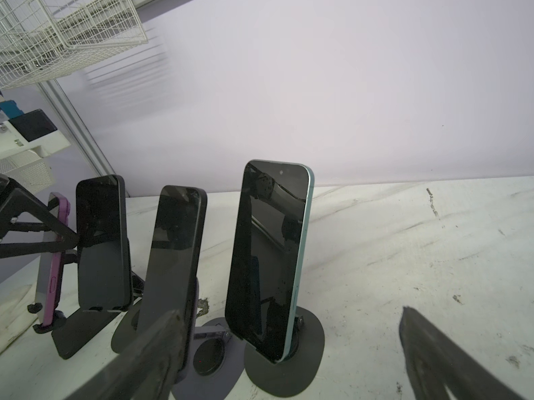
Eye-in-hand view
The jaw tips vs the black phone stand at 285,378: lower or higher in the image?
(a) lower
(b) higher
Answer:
b
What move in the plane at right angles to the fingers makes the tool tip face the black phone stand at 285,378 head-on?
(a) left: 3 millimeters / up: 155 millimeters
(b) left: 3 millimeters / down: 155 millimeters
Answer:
b
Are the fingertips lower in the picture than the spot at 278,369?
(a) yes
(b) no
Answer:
b
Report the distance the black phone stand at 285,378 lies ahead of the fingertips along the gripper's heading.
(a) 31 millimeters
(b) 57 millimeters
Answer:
b
